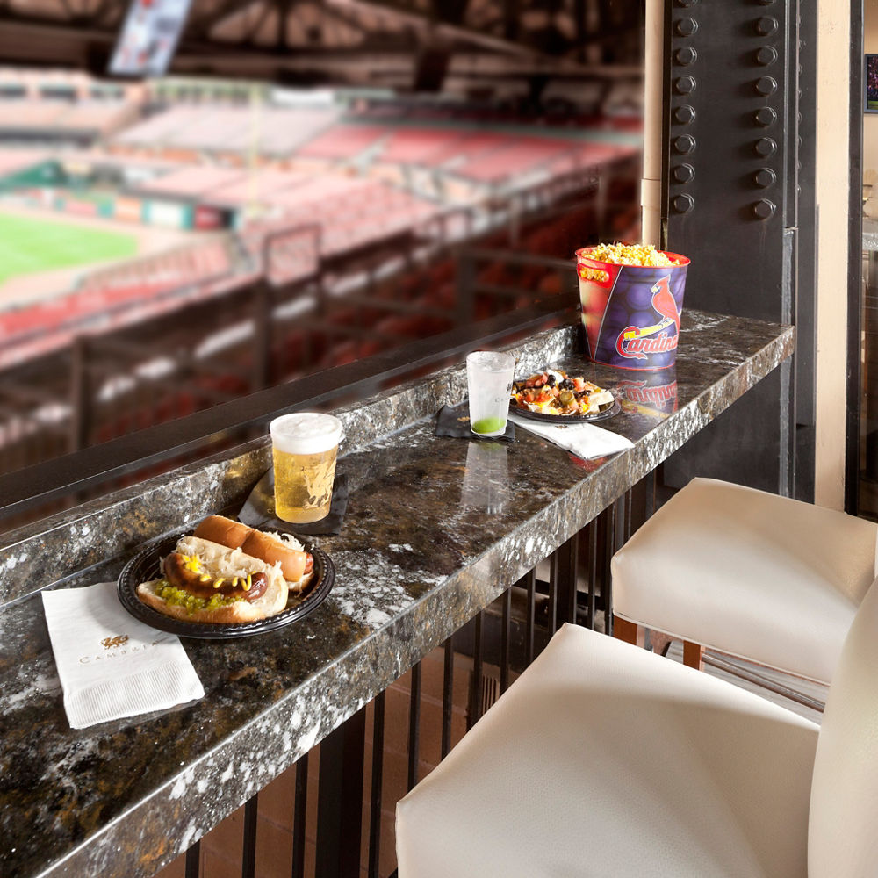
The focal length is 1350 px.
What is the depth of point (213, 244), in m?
2.153
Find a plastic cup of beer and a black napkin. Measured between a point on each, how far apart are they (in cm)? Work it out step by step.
Plastic cup of beer: pixel (304, 464), depth: about 160.4 cm
Black napkin: pixel (269, 521), depth: about 164.1 cm
Gap in the image plane: about 8.3 cm
Depth gap = 164.1 - 160.4 = 3.7 cm
Distance = sqrt(gap in the image plane^2 + depth gap^2) = sqrt(8.3^2 + 3.7^2) = 9.1 cm
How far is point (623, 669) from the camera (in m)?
1.600
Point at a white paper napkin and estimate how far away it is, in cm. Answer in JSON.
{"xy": [112, 658], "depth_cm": 135.3}
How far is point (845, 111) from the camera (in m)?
2.889
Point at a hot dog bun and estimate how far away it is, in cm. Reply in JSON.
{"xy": [214, 570], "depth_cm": 145.3}
